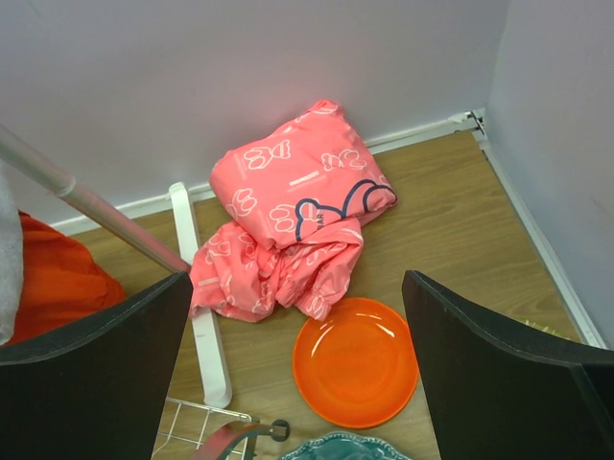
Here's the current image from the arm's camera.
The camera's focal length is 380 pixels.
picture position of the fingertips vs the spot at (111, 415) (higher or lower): higher
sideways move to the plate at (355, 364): right 6.2 cm
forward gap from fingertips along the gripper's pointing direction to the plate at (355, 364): 8.9 cm
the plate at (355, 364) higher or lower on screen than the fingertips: lower
